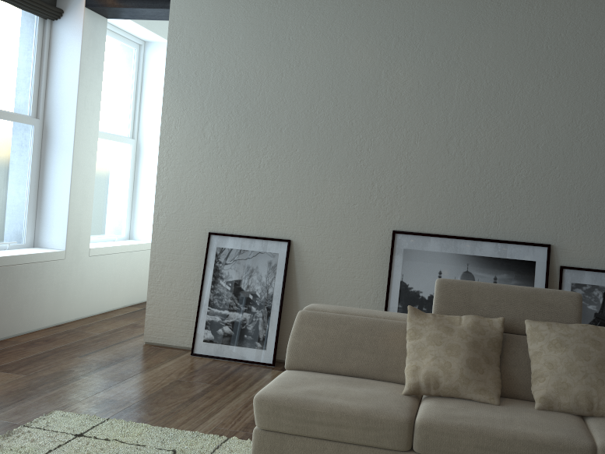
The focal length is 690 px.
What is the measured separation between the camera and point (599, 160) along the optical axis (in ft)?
16.3

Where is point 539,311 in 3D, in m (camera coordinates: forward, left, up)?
(3.67, -1.27, -0.45)

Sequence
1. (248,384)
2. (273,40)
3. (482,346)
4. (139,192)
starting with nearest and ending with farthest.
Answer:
(482,346) → (248,384) → (273,40) → (139,192)

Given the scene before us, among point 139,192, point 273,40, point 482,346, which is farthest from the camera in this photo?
point 139,192

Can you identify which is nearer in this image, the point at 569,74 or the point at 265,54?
the point at 569,74

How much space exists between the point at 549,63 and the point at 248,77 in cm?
235

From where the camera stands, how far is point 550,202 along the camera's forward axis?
506 centimetres

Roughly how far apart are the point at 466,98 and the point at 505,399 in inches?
99.6

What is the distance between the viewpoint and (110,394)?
443cm

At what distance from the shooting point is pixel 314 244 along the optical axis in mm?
5521

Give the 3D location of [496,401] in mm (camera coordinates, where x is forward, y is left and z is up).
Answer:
(3380, -954, -857)

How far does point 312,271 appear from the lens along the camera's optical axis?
5.53 metres

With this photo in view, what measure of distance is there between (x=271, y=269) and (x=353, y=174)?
3.28 feet

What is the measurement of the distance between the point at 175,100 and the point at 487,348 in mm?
3455

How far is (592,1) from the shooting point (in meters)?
4.95

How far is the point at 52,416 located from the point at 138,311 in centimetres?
350

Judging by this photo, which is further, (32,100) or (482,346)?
(32,100)

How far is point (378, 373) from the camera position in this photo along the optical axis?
3.71 m

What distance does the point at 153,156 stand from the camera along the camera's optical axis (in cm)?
810

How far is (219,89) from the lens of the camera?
5693mm

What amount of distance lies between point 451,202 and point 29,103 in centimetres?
385

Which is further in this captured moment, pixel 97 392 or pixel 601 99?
pixel 601 99

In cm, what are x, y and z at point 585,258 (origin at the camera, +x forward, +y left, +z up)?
(501, -208, -23)
